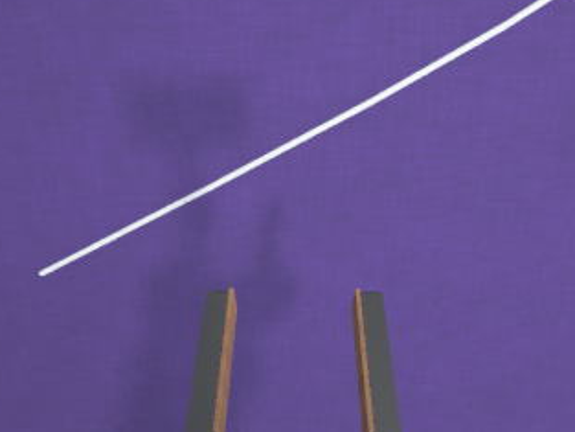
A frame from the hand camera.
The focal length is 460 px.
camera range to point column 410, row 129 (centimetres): 26
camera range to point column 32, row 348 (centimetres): 34
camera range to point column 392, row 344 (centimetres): 32
